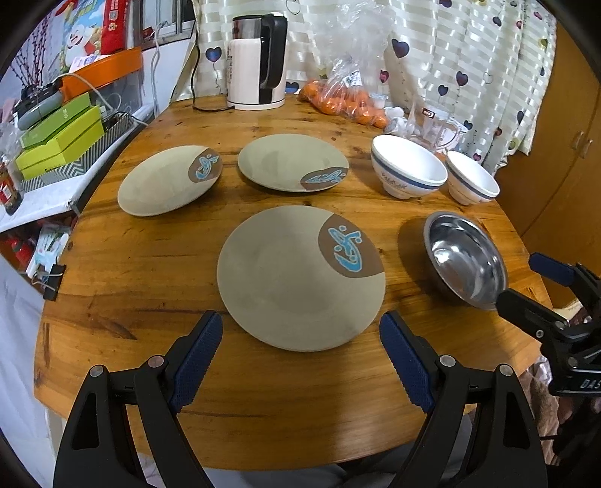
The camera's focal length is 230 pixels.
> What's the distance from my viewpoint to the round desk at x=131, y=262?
Approximately 0.196 m.
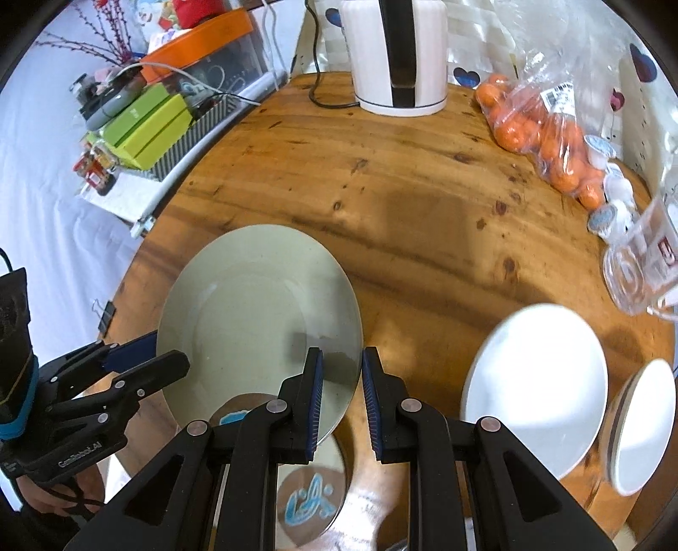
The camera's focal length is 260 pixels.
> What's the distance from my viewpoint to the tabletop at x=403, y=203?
Approximately 0.237 m.
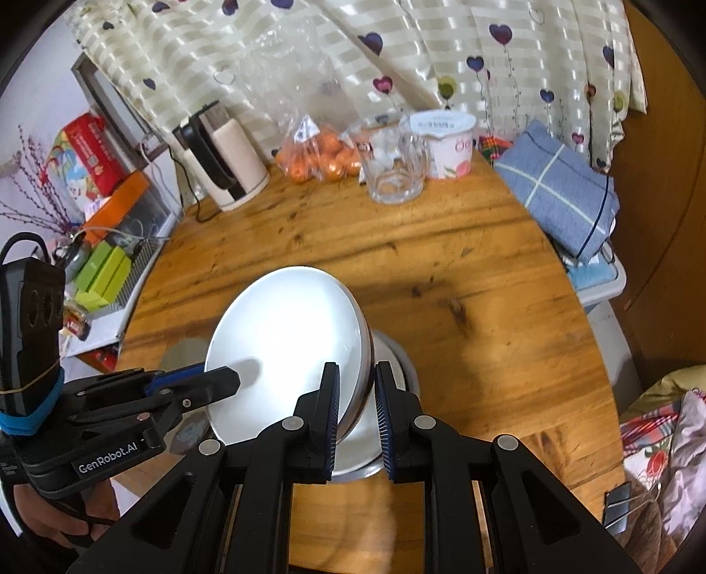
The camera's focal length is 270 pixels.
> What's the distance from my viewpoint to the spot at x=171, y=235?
Approximately 0.625 m.
